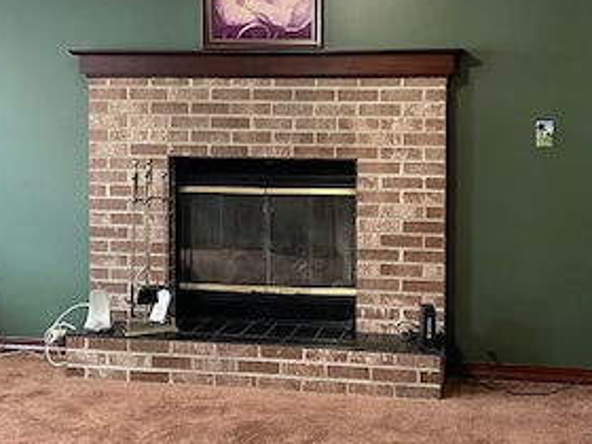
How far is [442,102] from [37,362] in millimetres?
2326

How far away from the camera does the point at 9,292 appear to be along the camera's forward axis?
17.8 ft

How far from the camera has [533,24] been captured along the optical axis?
4.83 meters

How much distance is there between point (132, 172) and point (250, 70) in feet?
2.53

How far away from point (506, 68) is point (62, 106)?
7.13ft

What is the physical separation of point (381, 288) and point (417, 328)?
0.24m

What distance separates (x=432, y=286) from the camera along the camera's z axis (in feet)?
16.3

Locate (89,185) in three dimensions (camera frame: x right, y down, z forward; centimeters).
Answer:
(-102, -18, 522)

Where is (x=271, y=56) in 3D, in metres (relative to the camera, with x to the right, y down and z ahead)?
(-0.11, -0.78, 4.96)

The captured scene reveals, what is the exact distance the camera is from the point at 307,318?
518 cm

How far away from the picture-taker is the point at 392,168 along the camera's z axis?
4.93 m

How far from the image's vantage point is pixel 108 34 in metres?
5.19

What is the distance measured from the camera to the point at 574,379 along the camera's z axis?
16.3 feet

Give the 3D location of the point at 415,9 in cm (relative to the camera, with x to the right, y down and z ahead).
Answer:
(56, -99, 492)

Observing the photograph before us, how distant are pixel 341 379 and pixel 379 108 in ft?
4.05

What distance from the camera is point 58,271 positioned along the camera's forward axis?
5364 millimetres

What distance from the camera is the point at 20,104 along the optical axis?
5.30 m

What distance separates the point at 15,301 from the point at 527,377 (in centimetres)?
254
